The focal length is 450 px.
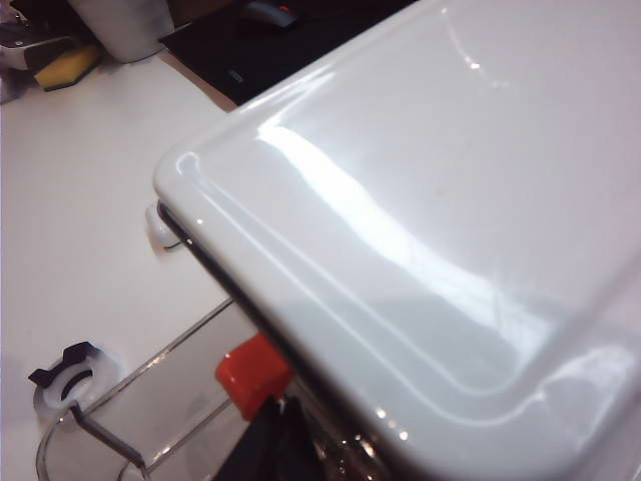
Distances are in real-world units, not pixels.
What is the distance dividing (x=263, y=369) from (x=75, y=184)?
1.625 feet

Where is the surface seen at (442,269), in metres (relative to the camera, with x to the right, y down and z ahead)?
(0.021, 0.006, 0.084)

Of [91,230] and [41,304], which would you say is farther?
[91,230]

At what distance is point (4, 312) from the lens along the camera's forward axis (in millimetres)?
379

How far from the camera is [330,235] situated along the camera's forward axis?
0.10 meters

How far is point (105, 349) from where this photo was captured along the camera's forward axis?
12.47 inches

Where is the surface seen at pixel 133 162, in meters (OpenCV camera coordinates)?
(-0.217, -0.086, 0.515)

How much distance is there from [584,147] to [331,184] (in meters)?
0.06

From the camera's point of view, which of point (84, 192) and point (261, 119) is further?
point (84, 192)

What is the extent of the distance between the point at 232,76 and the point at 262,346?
508 millimetres

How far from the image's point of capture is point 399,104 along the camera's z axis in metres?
0.13

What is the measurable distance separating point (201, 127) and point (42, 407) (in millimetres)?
345

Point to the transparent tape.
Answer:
[69, 383]

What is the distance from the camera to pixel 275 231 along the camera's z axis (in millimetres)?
104

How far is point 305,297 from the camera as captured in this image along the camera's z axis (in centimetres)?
8.8

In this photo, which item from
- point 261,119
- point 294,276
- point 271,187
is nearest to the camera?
point 294,276

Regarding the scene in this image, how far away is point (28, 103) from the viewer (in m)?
0.79

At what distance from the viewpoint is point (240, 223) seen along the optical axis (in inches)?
4.29
